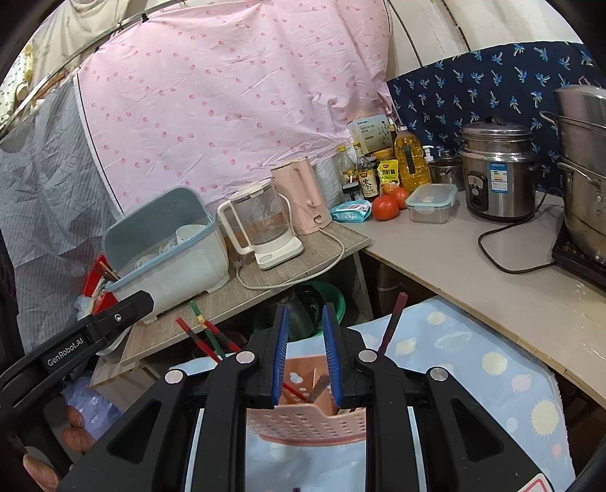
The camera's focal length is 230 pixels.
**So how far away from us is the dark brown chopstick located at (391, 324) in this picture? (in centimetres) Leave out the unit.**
20.8

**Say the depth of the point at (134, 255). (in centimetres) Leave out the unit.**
70.4

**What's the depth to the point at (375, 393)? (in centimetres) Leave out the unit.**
6.1

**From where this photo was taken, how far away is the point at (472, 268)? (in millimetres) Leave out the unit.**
404

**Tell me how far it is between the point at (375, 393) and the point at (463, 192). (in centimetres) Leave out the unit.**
90.9

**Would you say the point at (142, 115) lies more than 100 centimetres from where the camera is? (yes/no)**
no

